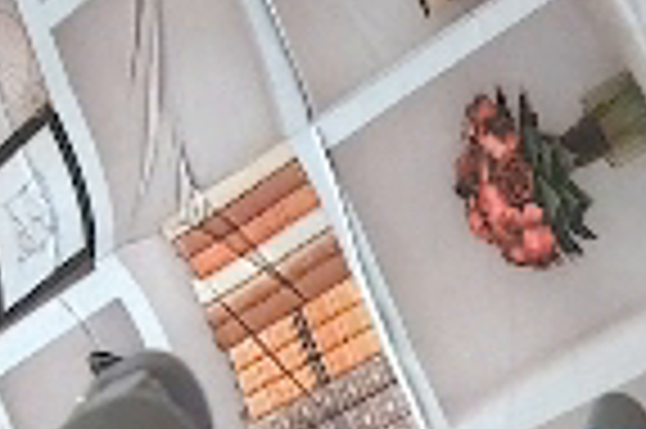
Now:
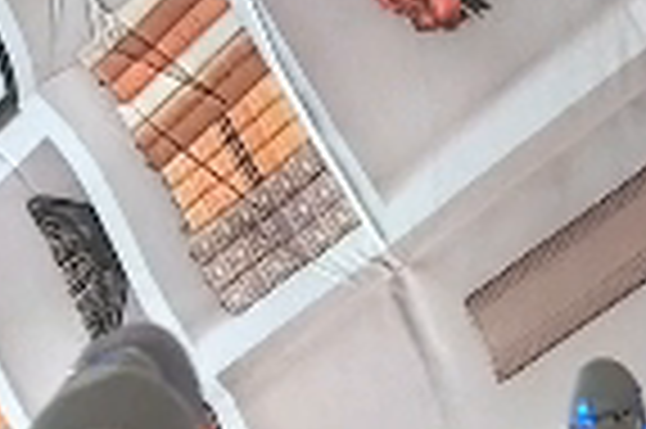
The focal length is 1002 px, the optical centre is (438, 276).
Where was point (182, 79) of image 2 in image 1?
[262, 266]
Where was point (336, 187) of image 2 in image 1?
[403, 402]
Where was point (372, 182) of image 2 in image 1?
[440, 405]
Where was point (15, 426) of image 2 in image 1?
out of view
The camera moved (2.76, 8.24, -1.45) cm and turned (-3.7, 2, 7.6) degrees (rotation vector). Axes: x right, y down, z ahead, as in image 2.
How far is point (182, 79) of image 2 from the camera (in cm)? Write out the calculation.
In image 1: (262, 266)
Lens distortion: small, but non-square pixels can throw off triangulation
Depth ≈ 61.9 cm
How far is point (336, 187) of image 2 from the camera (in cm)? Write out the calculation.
In image 1: (403, 402)
Lens distortion: small, but non-square pixels can throw off triangulation
Depth ≈ 60.0 cm
